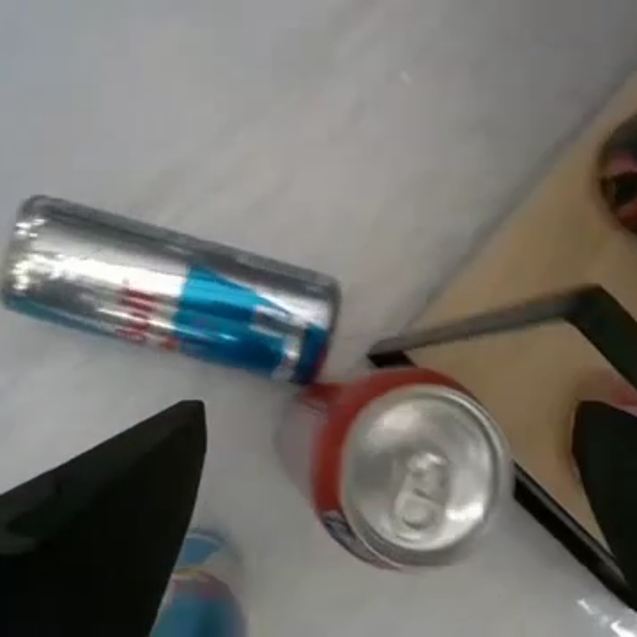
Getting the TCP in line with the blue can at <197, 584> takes 6.0 centimetres left and 10.6 centimetres down.
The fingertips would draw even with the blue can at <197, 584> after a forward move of 6.7 centimetres.
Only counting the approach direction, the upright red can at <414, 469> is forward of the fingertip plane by 5.8 centimetres.
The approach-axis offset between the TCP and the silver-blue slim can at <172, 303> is 12.7 centimetres.
